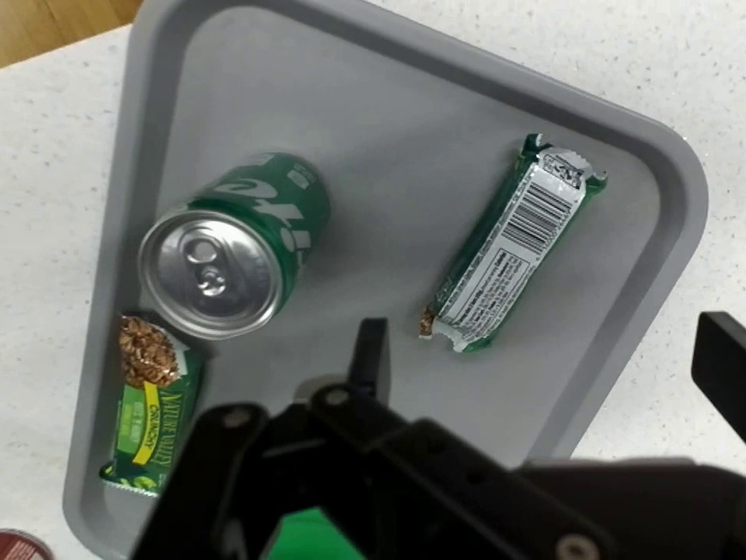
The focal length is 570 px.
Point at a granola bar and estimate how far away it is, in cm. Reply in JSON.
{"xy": [512, 249], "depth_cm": 30.0}
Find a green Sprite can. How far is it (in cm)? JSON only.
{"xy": [263, 210], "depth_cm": 22.5}
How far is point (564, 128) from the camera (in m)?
0.30
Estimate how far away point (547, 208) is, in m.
0.29
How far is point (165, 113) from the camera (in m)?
0.29
